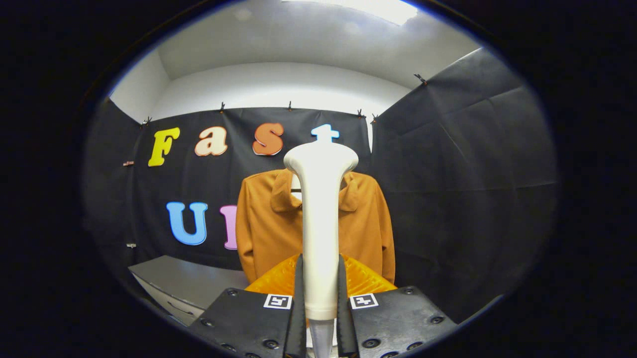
(1) Kindly provide the distance between the orange-brown collared garment at (263,223) and the white garment steamer at (320,223).
A) 31 cm
B) 19 cm
Solution: A) 31 cm
(2) Depth reading at the orange-brown collared garment at (263,223)?
A) 115 cm
B) 39 cm
C) 67 cm
Solution: B) 39 cm
(3) Checking: how far is point (364,152) from my camera right now?
A) 71 cm
B) 120 cm
Solution: B) 120 cm
(4) Where along the depth axis is point (443,152), counting from the camera?
A) 31 cm
B) 60 cm
Solution: B) 60 cm
(5) Find which of the white garment steamer at (320,223) and point (198,204) lies farther from the camera.
A) point (198,204)
B) the white garment steamer at (320,223)
Solution: A) point (198,204)
(6) Where along the depth axis is point (273,290), counting from the camera?
A) 19 cm
B) 4 cm
C) 12 cm
D) 7 cm
Solution: D) 7 cm
(7) Would point (275,229) be farther from the viewpoint than point (246,84)?
A) No
B) Yes
Solution: A) No
